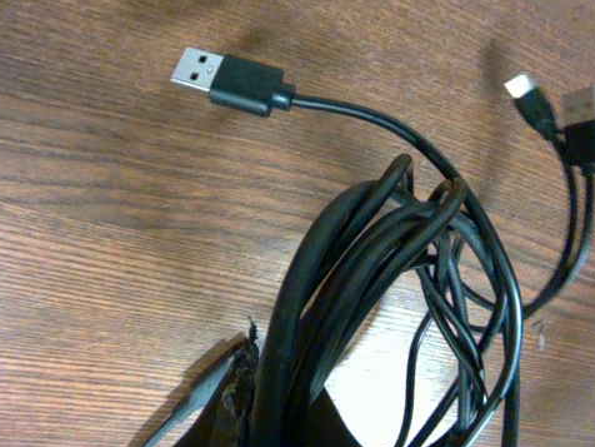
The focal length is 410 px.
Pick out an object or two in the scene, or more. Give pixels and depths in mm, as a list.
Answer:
- USB plug [231, 79]: 121 mm

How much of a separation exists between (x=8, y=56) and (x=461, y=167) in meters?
0.18

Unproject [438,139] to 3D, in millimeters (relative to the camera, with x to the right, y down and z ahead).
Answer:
(60, -36, 176)

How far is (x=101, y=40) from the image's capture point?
0.429 feet

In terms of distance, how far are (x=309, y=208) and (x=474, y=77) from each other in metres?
0.09

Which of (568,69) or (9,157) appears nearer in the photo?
(9,157)

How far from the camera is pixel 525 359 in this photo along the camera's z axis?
0.719ft

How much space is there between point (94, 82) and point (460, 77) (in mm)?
144

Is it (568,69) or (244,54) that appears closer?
(244,54)

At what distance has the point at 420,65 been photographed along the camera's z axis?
0.17 m

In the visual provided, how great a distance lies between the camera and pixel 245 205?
0.513ft

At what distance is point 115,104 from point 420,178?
4.89 inches

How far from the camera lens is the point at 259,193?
0.516 feet

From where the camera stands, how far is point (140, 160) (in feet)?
0.47

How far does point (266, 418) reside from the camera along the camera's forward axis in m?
0.06

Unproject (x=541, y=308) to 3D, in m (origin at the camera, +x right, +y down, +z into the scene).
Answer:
(0.127, 0.044, 0.215)

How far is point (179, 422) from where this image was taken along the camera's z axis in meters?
0.16

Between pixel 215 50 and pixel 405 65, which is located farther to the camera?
pixel 405 65
